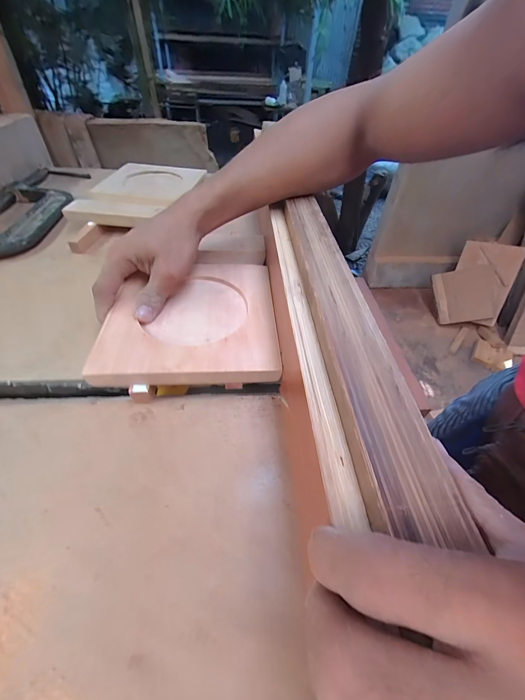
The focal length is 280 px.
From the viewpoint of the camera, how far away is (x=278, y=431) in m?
0.245

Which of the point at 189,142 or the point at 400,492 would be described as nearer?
the point at 400,492

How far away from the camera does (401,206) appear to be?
160.8 cm

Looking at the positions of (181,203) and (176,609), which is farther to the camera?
(181,203)

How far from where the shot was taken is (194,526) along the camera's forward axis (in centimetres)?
19.7

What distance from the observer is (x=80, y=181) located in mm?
631

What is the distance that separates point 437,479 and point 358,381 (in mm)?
57

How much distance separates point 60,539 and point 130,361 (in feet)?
0.433

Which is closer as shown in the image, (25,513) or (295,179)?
(25,513)

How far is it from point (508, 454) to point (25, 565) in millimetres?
511

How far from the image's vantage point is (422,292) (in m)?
1.931

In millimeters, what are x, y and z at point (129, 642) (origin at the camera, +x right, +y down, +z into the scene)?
(-76, 166, 161)

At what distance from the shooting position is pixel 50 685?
0.150m

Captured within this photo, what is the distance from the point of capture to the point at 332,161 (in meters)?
0.299

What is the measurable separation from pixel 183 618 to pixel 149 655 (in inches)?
0.87

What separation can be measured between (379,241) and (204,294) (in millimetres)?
1742

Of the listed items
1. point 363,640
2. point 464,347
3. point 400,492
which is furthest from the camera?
point 464,347

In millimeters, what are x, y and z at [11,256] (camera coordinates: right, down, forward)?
(-361, -134, 407)

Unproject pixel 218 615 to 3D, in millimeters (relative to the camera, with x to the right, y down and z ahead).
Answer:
(-26, 158, 169)

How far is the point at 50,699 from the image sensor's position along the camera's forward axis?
146 mm

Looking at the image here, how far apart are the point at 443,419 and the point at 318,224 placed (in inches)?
16.76

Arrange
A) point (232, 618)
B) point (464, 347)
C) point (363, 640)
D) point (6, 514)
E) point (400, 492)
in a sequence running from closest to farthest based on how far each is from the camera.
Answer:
point (363, 640) → point (400, 492) → point (232, 618) → point (6, 514) → point (464, 347)

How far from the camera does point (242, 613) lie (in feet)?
0.554
